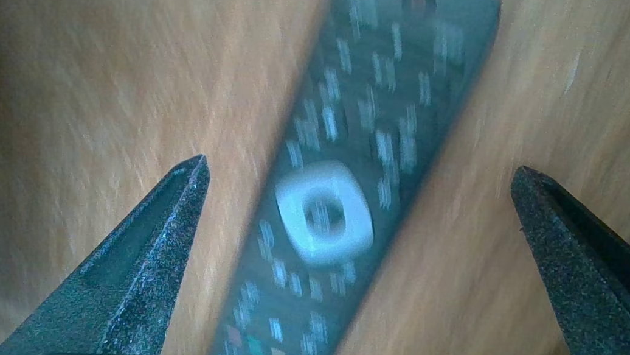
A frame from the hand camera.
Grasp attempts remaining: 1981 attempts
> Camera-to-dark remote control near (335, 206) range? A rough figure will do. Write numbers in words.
thirteen centimetres
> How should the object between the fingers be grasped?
Gently, by its long side edges.
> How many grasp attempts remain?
1981 attempts
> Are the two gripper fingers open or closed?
The gripper fingers are open.
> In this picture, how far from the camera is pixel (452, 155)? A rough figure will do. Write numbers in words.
fourteen centimetres
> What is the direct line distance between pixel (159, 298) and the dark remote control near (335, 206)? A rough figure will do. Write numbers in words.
six centimetres
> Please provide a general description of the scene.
A dark, elongated remote control with pale button markings and a light ring-shaped control rests on a brown surface. Two dark, textured gripper fingers extend into view from the left and right sides. The image is blurred, with pale streaks across the remote and the surface.
